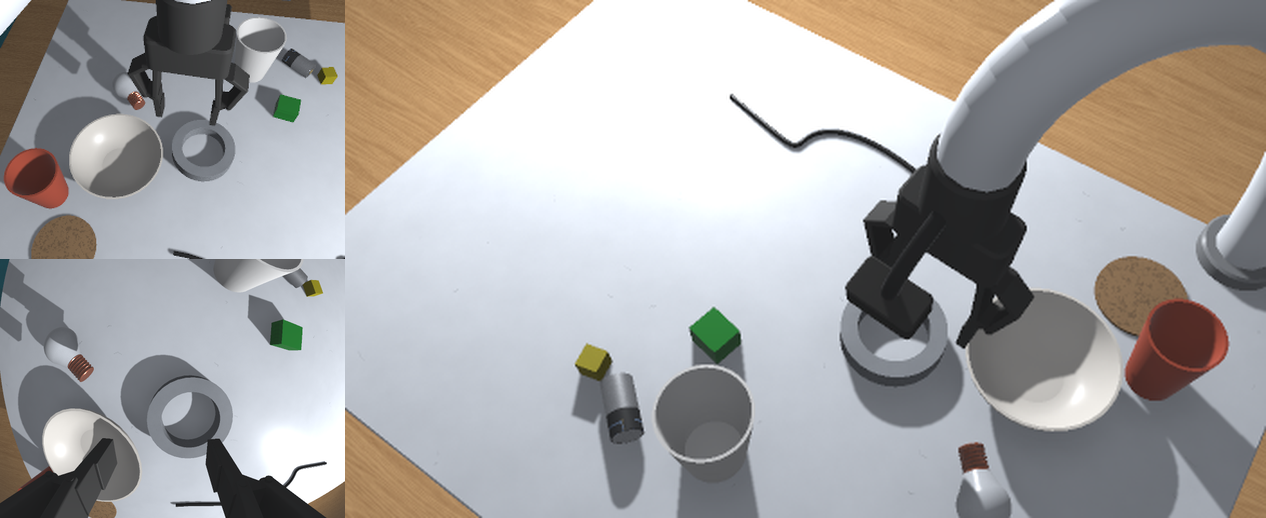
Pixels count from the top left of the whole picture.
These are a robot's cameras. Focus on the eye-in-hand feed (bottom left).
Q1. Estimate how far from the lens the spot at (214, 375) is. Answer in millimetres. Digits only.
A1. 224

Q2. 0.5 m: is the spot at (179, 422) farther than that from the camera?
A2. no

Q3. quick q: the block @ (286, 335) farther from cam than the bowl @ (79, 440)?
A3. no

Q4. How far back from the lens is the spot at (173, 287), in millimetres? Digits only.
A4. 201

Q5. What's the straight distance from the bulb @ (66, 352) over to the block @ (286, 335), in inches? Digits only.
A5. 11.1

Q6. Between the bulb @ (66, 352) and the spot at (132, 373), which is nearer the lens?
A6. bulb @ (66, 352)

